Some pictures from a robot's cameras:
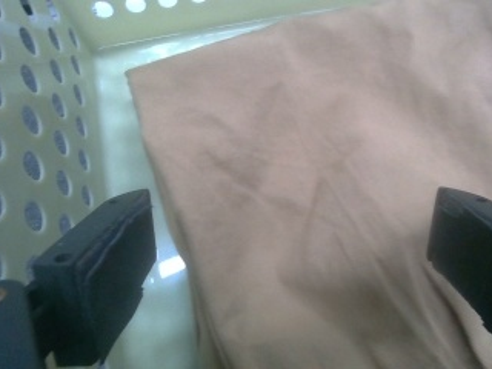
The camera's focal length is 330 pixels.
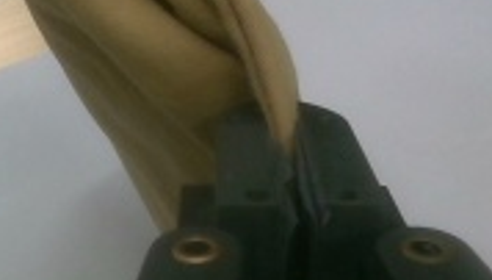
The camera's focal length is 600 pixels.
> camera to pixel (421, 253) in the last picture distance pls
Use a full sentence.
Seen from the camera, pixel (421, 253) in the last picture lies at a depth of 7.4 cm.
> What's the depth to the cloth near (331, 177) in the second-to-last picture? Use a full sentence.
The cloth near (331, 177) in the second-to-last picture lies at roughly 12.8 cm from the camera.
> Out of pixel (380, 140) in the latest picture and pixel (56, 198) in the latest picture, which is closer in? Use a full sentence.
Weighing pixel (380, 140) in the latest picture against pixel (56, 198) in the latest picture for camera distance, the nearer is pixel (56, 198) in the latest picture.
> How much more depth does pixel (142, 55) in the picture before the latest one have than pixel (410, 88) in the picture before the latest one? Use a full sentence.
Relative to the camera, pixel (142, 55) in the picture before the latest one is deeper than pixel (410, 88) in the picture before the latest one by 2.8 cm.
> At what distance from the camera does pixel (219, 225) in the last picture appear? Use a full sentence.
Judging by eye, pixel (219, 225) in the last picture is 8.0 cm from the camera.
